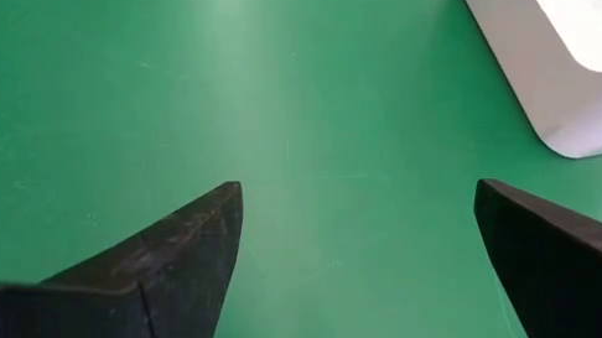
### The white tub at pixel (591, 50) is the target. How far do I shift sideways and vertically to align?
212 mm to the right, 6 mm up.

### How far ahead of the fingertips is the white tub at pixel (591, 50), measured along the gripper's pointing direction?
Approximately 233 mm.

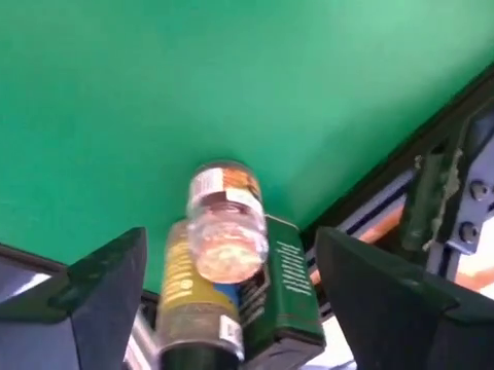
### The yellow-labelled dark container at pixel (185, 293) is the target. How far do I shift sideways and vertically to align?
21 mm to the left, 57 mm down.

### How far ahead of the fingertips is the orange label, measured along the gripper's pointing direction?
Approximately 74 mm.

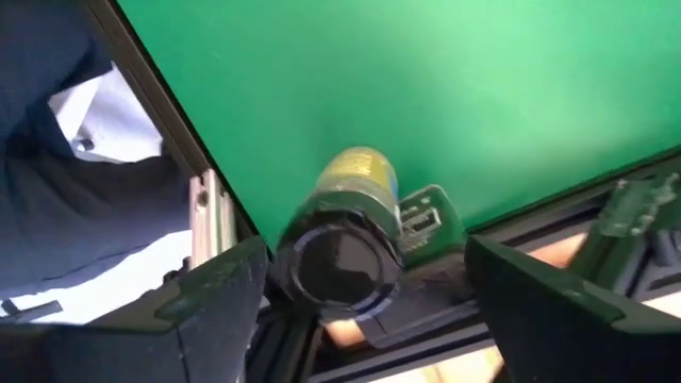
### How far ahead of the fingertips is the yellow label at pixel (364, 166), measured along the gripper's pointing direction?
Approximately 67 mm.

